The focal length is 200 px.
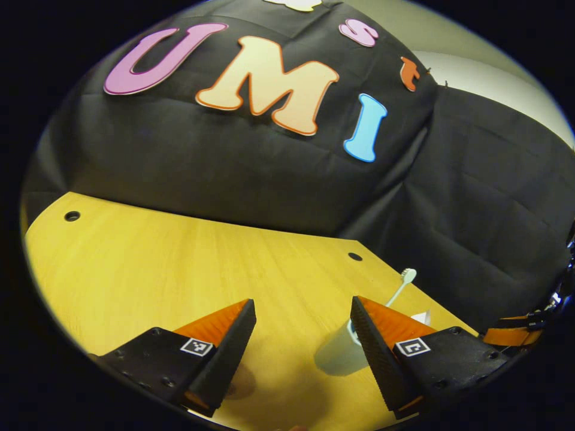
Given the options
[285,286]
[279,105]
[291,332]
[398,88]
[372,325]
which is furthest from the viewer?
[398,88]

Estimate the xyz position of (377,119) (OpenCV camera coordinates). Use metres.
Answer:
(0.309, -0.397, 0.552)

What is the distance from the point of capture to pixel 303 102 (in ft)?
1.457

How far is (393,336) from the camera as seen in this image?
73mm

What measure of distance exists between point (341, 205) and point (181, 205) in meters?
0.525

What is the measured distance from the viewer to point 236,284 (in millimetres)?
317

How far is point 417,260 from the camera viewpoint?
0.700 meters

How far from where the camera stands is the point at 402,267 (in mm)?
747

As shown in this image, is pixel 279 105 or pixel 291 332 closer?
pixel 291 332

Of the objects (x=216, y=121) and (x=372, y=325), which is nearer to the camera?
(x=372, y=325)

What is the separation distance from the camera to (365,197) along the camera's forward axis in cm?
68.7

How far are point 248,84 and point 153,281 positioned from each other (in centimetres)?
52.1

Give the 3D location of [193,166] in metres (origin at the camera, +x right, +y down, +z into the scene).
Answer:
(-0.243, -0.143, 0.435)

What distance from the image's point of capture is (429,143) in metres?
0.669

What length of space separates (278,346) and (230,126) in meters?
0.517

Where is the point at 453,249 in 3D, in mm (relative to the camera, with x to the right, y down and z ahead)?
(706, 160, 584)

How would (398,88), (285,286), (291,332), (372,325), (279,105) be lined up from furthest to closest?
(398,88), (279,105), (285,286), (291,332), (372,325)

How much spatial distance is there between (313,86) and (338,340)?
0.639 metres

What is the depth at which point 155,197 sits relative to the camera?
43.4cm

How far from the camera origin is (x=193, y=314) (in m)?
0.214

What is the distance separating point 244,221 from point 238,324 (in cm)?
48.4

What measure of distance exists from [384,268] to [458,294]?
0.463 meters

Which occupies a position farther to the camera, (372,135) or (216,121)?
(372,135)
